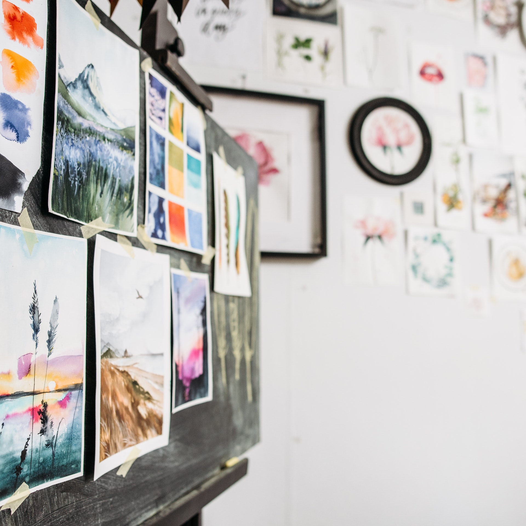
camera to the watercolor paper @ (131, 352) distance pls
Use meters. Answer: The watercolor paper @ (131, 352) sits about 0.921 m away.
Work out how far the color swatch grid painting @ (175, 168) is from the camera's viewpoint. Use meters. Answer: 1.040 m.
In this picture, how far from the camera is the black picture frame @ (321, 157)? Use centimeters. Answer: The black picture frame @ (321, 157) sits about 173.3 cm away.
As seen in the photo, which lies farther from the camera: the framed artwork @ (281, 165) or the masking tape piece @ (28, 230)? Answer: The framed artwork is the more distant one.
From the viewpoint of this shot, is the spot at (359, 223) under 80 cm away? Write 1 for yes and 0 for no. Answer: 0
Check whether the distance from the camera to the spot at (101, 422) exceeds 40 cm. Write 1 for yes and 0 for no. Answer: 1
